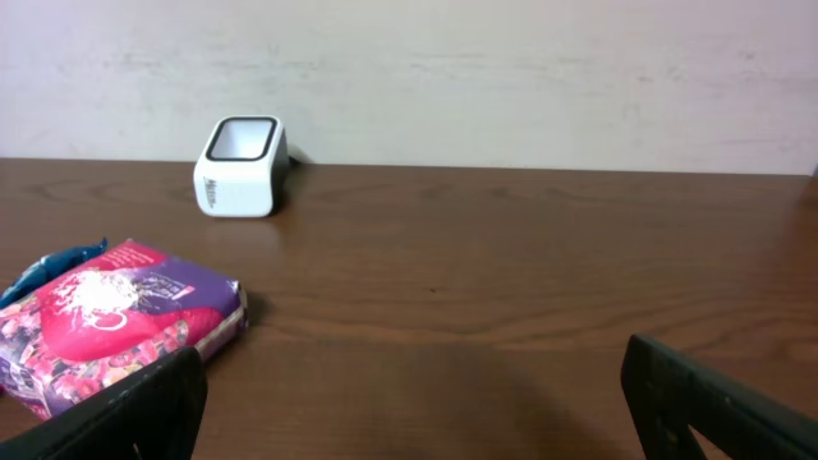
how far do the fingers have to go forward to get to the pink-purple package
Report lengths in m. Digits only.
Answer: 0.148
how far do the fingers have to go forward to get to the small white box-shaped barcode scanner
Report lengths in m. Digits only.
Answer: 0.376
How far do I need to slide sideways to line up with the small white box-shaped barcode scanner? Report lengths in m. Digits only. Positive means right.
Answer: -0.183
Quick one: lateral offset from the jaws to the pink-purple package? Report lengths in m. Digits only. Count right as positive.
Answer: -0.174
